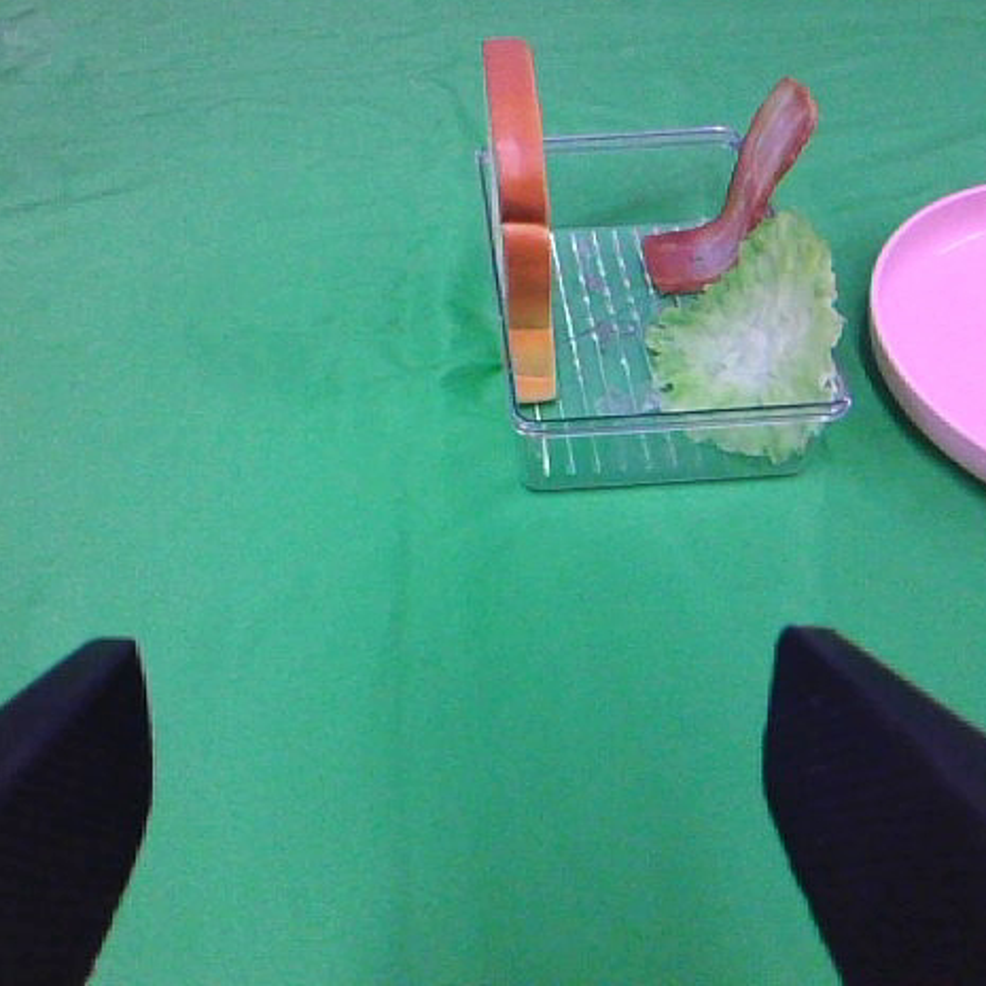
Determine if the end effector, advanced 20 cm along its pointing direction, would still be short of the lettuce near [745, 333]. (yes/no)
Yes
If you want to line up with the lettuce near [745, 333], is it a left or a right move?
Right
